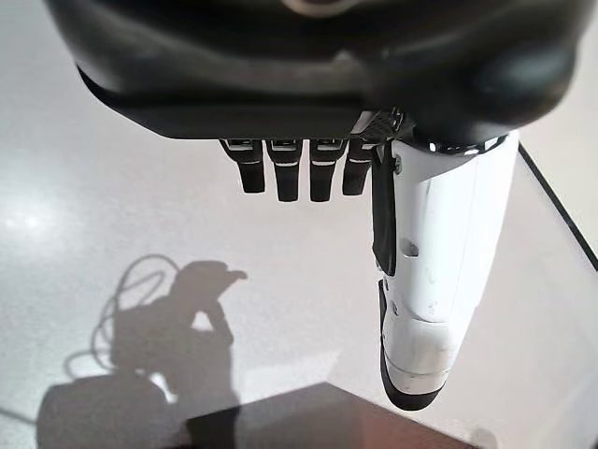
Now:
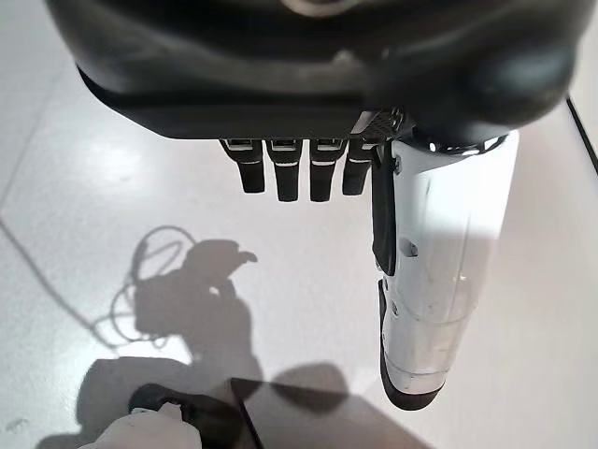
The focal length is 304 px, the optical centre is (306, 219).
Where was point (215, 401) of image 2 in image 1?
out of view
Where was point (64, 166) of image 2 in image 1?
out of view
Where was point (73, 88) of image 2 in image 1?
out of view
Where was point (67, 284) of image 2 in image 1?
out of view
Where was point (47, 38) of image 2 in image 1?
out of view
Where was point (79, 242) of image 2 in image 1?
out of view
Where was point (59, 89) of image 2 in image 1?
out of view
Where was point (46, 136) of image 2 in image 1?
out of view
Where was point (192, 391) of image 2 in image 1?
out of view
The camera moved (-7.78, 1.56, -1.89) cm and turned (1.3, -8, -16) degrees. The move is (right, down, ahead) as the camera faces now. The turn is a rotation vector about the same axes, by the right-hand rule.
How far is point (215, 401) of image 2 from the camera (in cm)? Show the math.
Match in image 1: out of view, so can't triangulate
Depth ≈ 46.9 cm
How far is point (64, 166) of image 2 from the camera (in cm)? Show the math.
Match in image 1: out of view, so can't triangulate
Depth ≈ 51.9 cm
